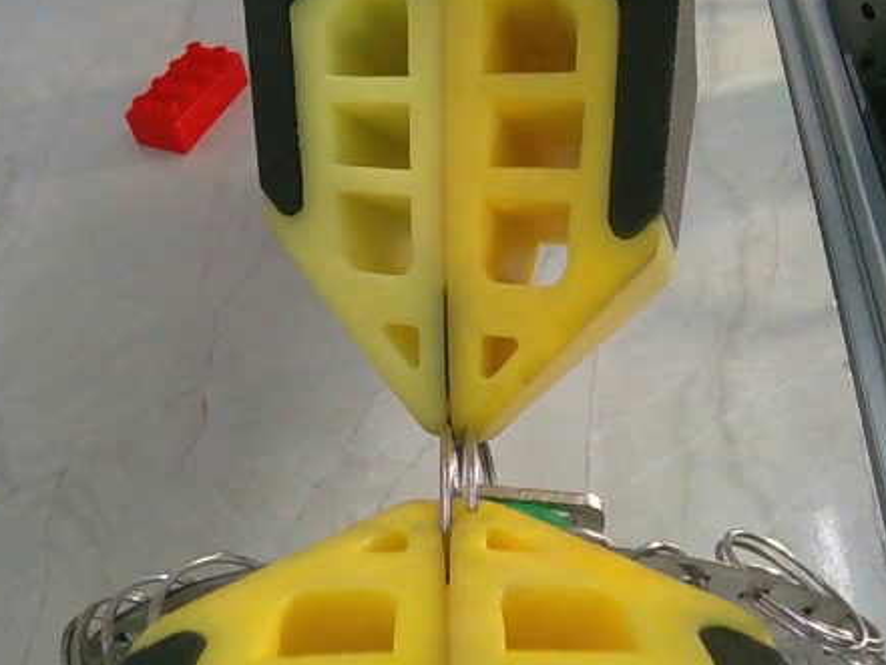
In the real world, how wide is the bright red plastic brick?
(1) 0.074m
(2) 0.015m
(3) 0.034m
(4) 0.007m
3

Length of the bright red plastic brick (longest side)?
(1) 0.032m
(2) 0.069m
2

